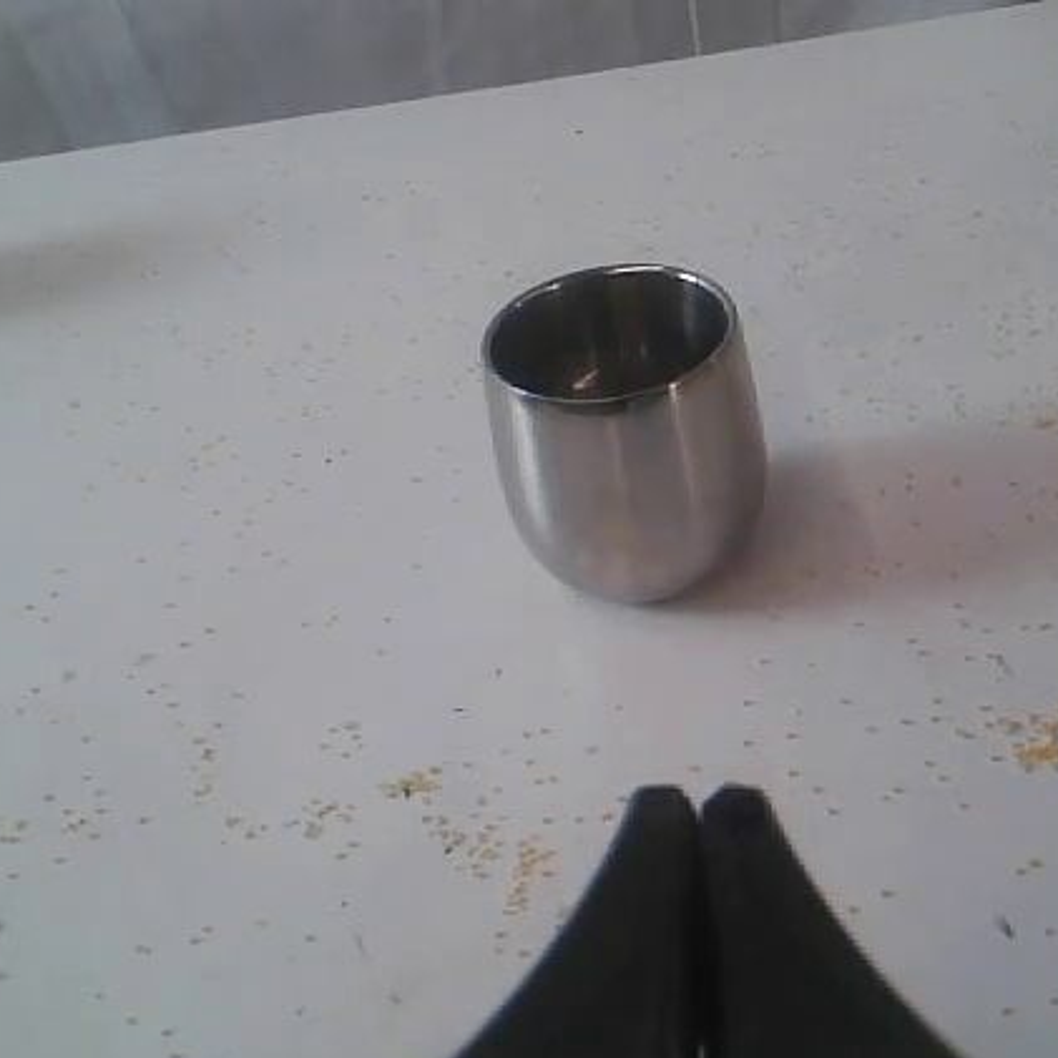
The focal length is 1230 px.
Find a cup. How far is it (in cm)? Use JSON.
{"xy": [627, 463], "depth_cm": 31.2}
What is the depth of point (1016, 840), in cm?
28.0
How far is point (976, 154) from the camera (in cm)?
54.7
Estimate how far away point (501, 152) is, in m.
0.61
